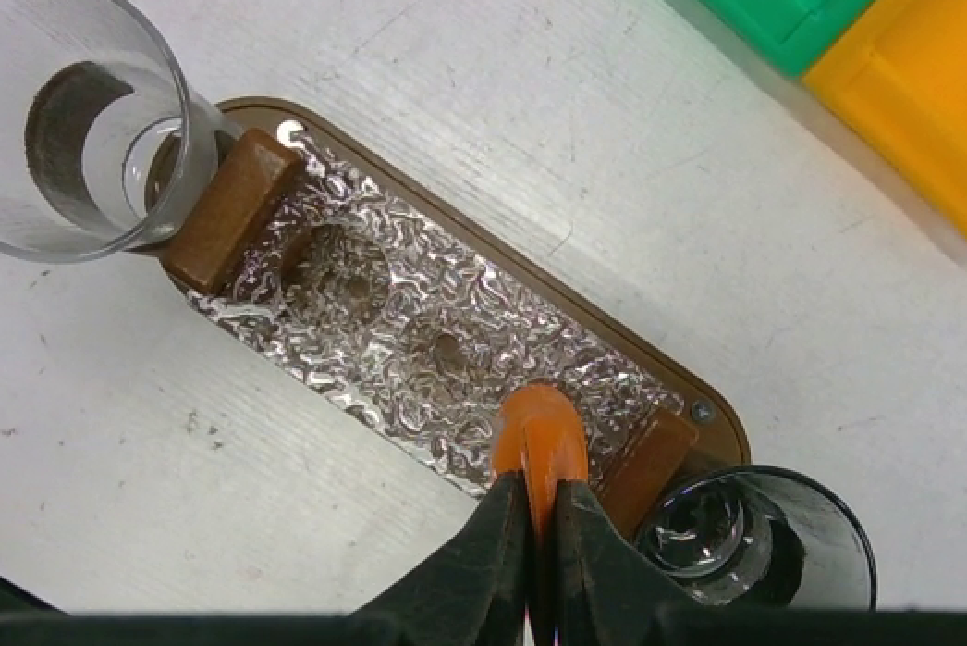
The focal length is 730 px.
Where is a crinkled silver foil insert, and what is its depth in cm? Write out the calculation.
Position in the image: (400, 323)
Endpoints: (379, 432), (493, 263)
Span in pixels = √((493 − 379)² + (432 − 263)²) = 204 px
Real span ≈ 7.4 cm
Distance from the camera = focal length × real span / span in pixels = 730 × 7.4 / 204 = 26.5 cm
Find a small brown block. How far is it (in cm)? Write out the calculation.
Position in the image: (259, 165)
Endpoints: (185, 282), (277, 143)
Span in pixels = √((277 − 185)² + (282 − 143)²) = 167 px
Real span ≈ 5.7 cm
Distance from the camera = focal length × real span / span in pixels = 730 × 5.7 / 167 = 24.9 cm
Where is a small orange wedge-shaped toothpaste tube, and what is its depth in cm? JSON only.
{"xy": [540, 443], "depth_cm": 15.5}
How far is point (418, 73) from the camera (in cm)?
34.4
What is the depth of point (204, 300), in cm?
25.6
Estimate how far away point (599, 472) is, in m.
0.267
